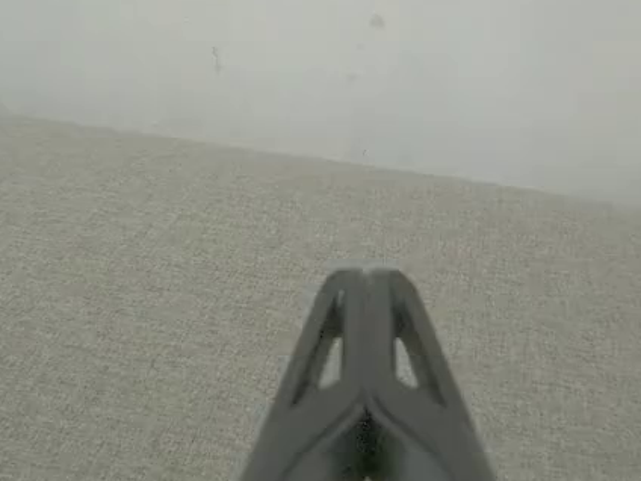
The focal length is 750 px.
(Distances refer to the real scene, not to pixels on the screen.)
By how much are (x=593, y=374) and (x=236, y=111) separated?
1.268ft

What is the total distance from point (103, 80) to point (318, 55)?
0.19 metres

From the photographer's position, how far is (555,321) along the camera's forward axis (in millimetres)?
326

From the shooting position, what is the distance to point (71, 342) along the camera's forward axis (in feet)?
0.99

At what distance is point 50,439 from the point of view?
264mm

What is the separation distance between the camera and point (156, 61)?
59.5 centimetres

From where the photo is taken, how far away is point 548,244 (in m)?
0.38

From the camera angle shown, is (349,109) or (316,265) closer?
(316,265)

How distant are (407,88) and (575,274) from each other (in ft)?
0.80

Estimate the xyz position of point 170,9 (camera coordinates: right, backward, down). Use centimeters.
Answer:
(-11.4, -56.2, -17.4)

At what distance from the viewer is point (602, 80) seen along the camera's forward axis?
51.6 cm

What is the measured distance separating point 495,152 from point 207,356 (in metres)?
0.35

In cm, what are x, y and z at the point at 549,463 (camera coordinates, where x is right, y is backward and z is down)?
(8.1, -26.4, 7.9)

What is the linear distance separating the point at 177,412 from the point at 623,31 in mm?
393

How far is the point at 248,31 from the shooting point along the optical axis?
1.831 feet

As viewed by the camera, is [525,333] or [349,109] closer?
[525,333]

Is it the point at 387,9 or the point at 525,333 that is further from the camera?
the point at 387,9

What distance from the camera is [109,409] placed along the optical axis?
0.28 meters

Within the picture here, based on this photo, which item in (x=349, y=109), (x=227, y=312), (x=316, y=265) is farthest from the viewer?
(x=349, y=109)

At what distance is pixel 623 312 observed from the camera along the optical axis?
13.21 inches

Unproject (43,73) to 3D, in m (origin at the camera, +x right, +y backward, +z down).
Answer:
(-0.230, -0.627, -0.139)

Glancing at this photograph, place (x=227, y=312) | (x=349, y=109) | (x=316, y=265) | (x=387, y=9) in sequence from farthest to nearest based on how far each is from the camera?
(x=349, y=109) → (x=387, y=9) → (x=316, y=265) → (x=227, y=312)

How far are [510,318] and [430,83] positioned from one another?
10.63 inches
